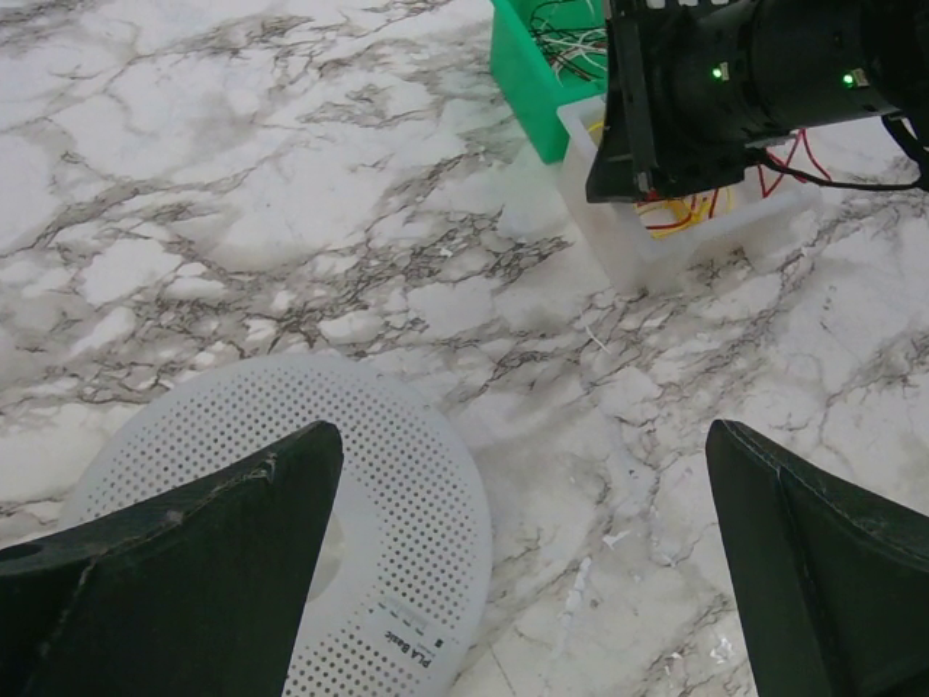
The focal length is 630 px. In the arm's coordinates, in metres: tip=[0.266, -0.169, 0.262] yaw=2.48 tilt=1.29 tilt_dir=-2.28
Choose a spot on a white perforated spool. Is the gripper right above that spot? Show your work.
White perforated spool: pixel (404, 565)
Where the gripper would land: (477, 538)
Error right in the picture ≈ -0.034 m
Error up in the picture ≈ -0.013 m
Picture right, in the arm's axes = (cos(yaw), sin(yaw)) = (cos(2.48), sin(2.48)) = (-0.789, 0.614)
Picture up, in the arm's axes = (-sin(yaw), cos(yaw)) = (-0.614, -0.789)
Move = error right · picture right + error up · picture up = -0.034 · (-0.789, 0.614) + (-0.013) · (-0.614, -0.789) = (0.035, -0.011) m
Target = tip + move = (0.266, -0.169) + (0.035, -0.011) = (0.301, -0.180) m
Distance to move = √(0.035² + (-0.011)²) = 0.037 m
Lined up (within 0.02 m)? 0.037 ≥ 0.02, so no
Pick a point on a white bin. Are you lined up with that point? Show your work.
White bin: pixel (643, 262)
Where the gripper would land: (477, 538)
Error right in the picture ≈ 0.102 m
Error up in the picture ≈ 0.181 m
Picture right, in the arm's axes = (cos(yaw), sin(yaw)) = (cos(2.48), sin(2.48)) = (-0.789, 0.614)
Picture up, in the arm's axes = (-sin(yaw), cos(yaw)) = (-0.614, -0.789)
Move = error right · picture right + error up · picture up = 0.102 · (-0.789, 0.614) + 0.181 · (-0.614, -0.789) = (-0.192, -0.080) m
Target = tip + move = (0.266, -0.169) + (-0.192, -0.080) = (0.074, -0.249) m
Distance to move = √((-0.192)² + (-0.080)²) = 0.208 m
Lined up (within 0.02 m)? 0.208 ≥ 0.02, so no
